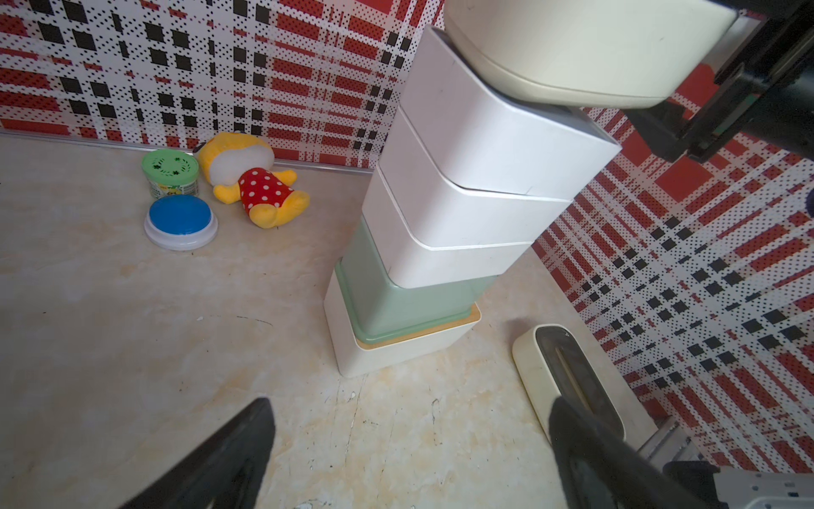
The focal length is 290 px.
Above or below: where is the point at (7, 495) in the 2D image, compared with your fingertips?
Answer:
Below.
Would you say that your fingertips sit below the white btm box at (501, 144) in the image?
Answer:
Yes.
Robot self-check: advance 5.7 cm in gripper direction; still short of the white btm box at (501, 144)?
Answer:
Yes.
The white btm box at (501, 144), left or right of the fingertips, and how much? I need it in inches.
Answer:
Right: 2.4 in.
